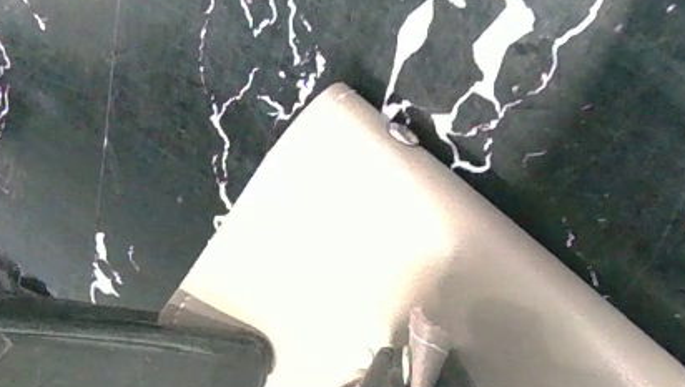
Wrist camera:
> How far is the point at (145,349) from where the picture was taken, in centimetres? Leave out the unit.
14.8
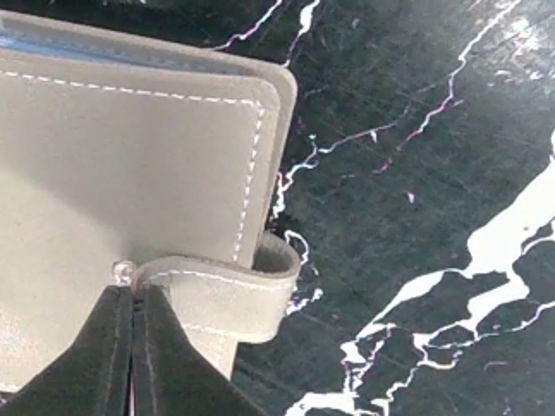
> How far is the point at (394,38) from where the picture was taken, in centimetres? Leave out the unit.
13.7
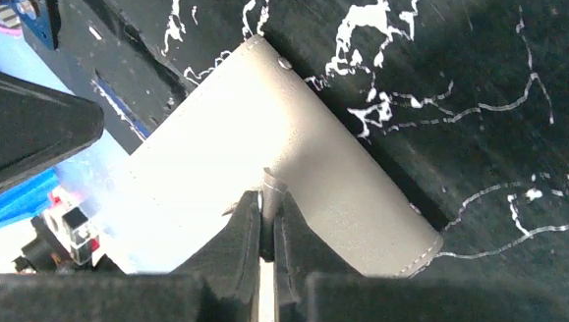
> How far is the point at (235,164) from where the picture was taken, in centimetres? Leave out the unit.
15.8
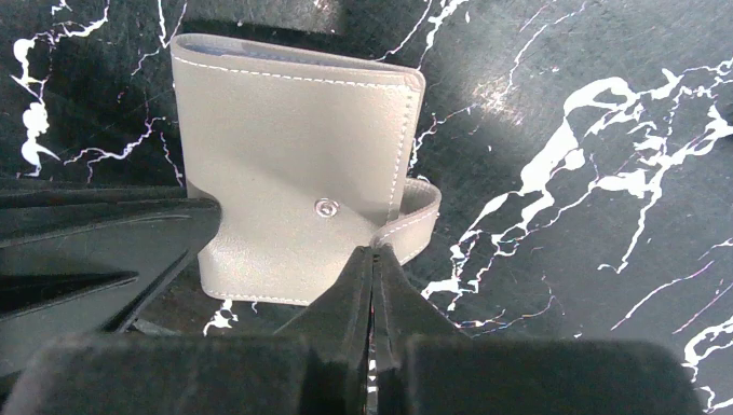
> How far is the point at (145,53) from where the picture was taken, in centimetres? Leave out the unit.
15.0
